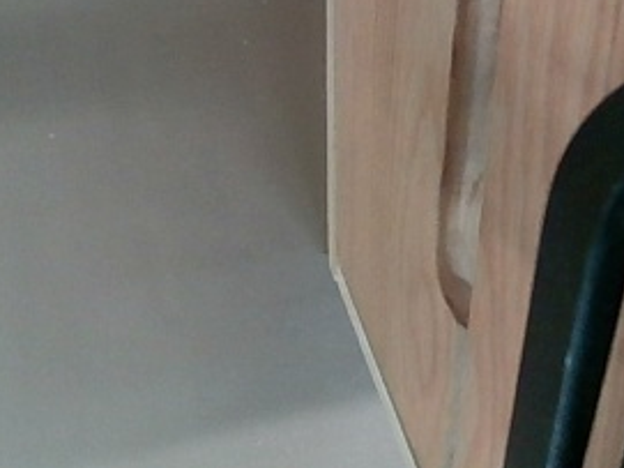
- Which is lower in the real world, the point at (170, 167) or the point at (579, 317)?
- the point at (170, 167)
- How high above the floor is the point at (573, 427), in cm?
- about 26.7 cm
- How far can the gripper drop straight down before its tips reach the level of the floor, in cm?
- about 23.7 cm
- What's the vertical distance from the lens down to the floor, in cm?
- about 34.0 cm
